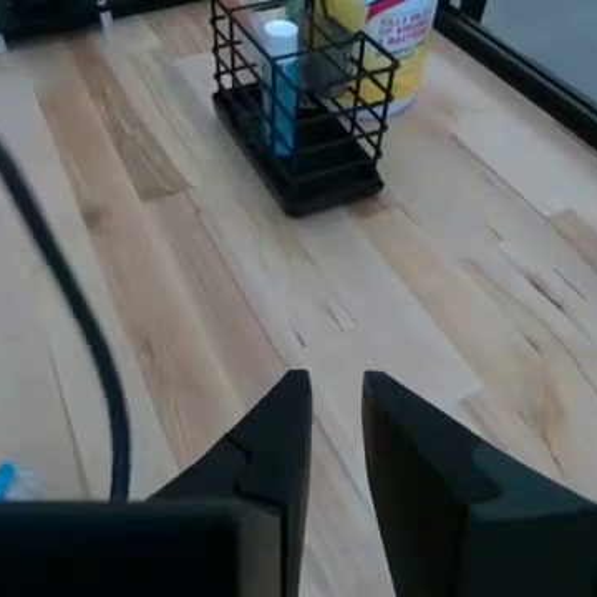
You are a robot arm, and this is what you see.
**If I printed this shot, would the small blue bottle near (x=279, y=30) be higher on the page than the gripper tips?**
Yes.

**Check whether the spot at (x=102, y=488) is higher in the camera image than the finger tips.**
No.

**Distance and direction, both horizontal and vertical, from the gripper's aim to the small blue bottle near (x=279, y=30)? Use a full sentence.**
Lining up the fingers on the small blue bottle near (x=279, y=30) means moving them 1.4 centimeters to the left and 9.7 centimeters up.

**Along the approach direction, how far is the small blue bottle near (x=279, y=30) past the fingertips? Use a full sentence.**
Depth-wise, along the approach, the small blue bottle near (x=279, y=30) lies in front of the fingers by 28.6 centimeters.

